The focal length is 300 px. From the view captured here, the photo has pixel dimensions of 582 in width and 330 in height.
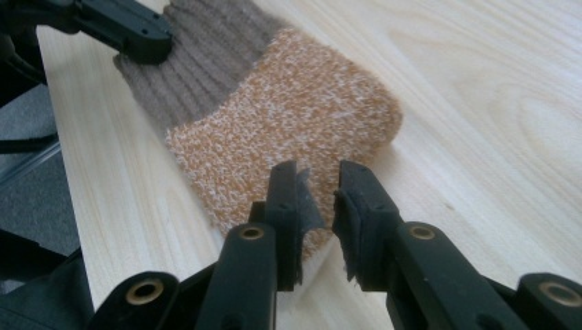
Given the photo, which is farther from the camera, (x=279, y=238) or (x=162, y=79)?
(x=162, y=79)

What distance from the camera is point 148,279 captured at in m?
0.06

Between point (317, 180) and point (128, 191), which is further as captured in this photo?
point (128, 191)

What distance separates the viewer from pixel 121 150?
214mm

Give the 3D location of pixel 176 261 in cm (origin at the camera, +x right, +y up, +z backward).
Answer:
(-6.6, -5.6, -17.2)

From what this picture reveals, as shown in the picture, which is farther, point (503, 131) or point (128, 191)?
point (128, 191)

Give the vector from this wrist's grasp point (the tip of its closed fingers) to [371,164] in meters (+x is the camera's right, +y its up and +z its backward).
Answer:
(0.027, 0.009, -0.021)

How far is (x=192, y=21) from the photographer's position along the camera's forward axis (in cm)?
16.8

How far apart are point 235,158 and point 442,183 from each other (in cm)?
10.5

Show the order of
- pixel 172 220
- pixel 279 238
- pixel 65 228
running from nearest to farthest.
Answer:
pixel 279 238, pixel 172 220, pixel 65 228

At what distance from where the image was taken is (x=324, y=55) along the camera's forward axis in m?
0.14

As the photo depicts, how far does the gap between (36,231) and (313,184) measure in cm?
98.9

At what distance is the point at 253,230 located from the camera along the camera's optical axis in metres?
0.07

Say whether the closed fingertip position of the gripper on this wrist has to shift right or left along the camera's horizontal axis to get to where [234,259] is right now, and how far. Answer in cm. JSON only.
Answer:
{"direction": "left", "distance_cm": 2.0}

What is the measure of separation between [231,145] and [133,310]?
0.10 metres

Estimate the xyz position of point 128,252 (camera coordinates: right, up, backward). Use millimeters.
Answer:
(-99, -53, -181)

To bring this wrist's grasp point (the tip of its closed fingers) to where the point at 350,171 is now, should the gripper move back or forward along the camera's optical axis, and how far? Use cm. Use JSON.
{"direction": "back", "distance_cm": 2.0}

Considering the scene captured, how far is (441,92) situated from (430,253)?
13.9cm

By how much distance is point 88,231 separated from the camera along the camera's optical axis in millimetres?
193

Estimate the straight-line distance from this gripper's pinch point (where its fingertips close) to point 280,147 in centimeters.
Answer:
2.5

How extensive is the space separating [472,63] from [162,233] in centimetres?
21.0

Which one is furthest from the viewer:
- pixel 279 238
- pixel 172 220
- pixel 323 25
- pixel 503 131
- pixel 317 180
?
pixel 323 25

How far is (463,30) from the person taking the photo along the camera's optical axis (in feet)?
0.60

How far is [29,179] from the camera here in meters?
0.88

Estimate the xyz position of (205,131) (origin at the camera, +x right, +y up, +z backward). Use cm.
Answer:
(-4.2, 1.7, -14.8)

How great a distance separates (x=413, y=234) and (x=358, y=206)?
0.01 m

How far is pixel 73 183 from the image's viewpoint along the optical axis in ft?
0.69
